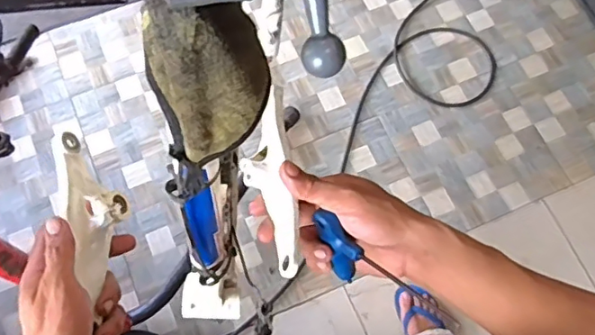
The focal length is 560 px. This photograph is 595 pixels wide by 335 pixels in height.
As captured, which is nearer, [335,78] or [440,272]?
[440,272]

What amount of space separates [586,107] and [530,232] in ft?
1.44

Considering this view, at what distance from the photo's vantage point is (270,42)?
113.0 cm

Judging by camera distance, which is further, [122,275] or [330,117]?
[330,117]

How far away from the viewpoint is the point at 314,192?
461 millimetres

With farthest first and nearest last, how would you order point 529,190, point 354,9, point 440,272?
1. point 354,9
2. point 529,190
3. point 440,272

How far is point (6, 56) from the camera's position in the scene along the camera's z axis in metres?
1.12

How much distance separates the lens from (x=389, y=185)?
1540mm

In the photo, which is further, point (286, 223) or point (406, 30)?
point (406, 30)

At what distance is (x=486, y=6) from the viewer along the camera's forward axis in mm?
1756

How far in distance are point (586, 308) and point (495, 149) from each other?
3.967ft

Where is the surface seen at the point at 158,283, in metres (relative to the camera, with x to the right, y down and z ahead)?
(-0.364, 0.304, 1.462)

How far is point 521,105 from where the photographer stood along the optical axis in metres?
1.62

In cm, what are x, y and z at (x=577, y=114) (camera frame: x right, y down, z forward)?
(80.6, -15.2, 163.6)

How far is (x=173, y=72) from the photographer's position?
11.43 inches

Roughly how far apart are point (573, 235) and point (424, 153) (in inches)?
17.41

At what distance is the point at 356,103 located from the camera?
5.377 feet

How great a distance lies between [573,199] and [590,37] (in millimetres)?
501

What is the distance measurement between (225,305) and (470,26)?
4.401ft

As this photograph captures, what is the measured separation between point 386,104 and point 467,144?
253mm

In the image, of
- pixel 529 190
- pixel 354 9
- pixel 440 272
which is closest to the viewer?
pixel 440 272

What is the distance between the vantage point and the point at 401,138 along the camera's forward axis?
1585 millimetres

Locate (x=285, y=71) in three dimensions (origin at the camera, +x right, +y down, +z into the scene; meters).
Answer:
(-0.035, -0.284, 1.666)
